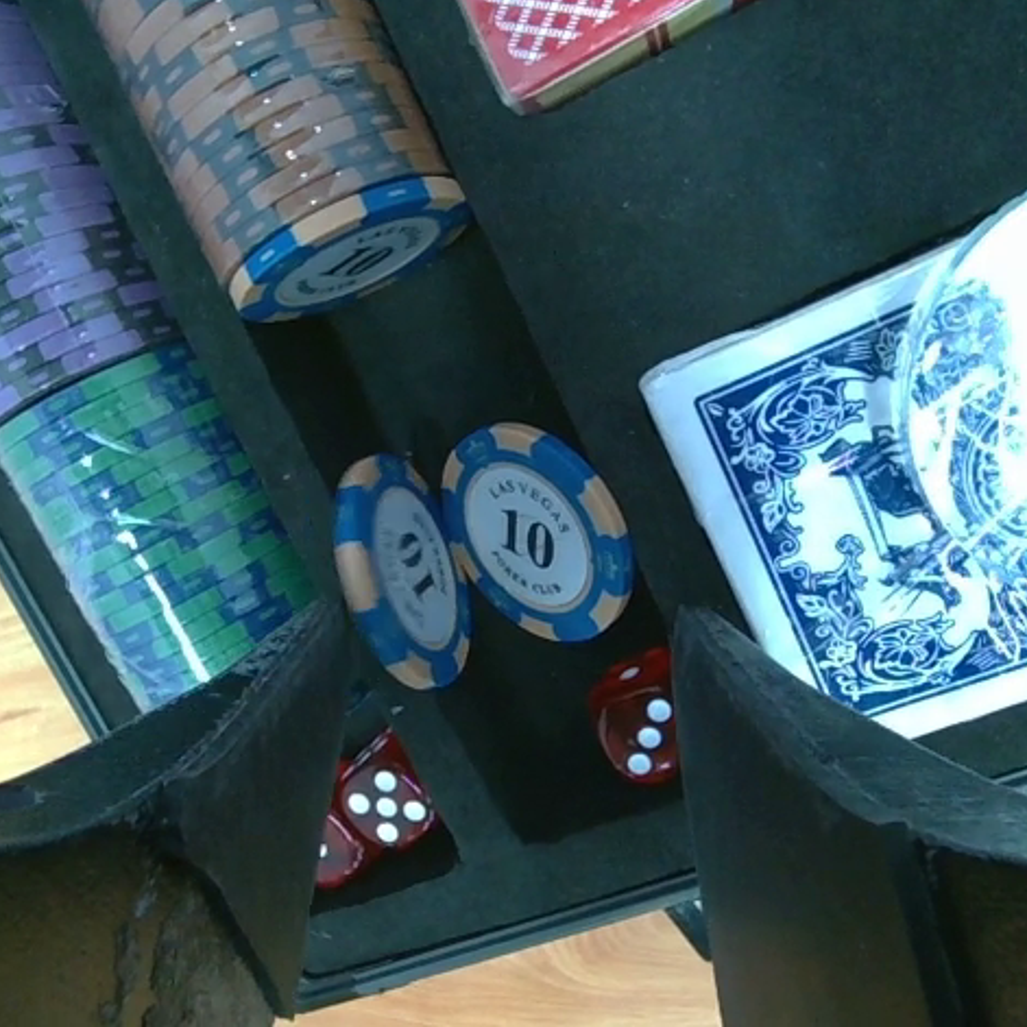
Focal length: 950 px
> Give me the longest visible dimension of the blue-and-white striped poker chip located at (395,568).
Approximately 39 mm.
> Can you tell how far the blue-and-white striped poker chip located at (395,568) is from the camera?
Approximately 150 mm.
